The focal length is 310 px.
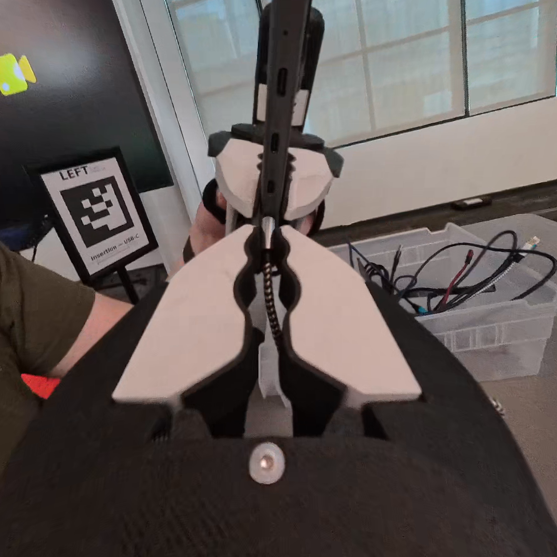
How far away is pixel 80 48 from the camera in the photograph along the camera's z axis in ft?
3.662

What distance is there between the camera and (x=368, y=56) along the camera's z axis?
7.885 ft

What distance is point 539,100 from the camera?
2.471 m

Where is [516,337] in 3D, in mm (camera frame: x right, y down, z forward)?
(226, 53, 308)

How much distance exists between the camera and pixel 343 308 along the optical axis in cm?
8.8

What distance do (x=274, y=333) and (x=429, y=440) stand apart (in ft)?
0.256

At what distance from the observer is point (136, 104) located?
3.956ft

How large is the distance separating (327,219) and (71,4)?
7.520 ft

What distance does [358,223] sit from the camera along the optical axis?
2960 millimetres

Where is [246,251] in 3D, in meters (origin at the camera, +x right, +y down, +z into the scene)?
(-0.012, -0.010, 0.110)

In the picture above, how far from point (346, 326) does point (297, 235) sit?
0.153 ft

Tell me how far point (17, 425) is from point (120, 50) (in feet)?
4.516

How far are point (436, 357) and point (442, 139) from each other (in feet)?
10.292

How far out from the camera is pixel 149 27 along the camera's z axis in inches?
88.40

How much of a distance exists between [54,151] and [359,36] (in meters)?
2.413

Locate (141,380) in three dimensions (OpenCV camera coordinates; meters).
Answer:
(-0.030, 0.021, 0.069)

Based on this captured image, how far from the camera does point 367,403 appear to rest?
67 mm

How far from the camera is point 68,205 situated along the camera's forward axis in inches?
28.64
